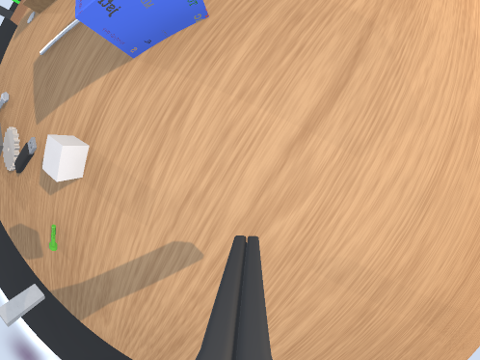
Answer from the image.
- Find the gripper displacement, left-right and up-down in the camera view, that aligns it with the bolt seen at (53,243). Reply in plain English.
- To line the gripper up with the bolt seen at (53,243), it should move 0.193m to the left and 0.033m down.
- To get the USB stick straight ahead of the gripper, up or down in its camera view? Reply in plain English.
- To be aimed dead at the USB stick, I should move in my camera view up.
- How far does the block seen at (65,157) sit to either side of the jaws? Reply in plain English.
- With respect to the gripper tips, the lateral displacement of the block seen at (65,157) is 0.125m to the left.
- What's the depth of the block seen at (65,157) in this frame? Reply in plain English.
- The block seen at (65,157) has a depth from the camera of 0.094m.
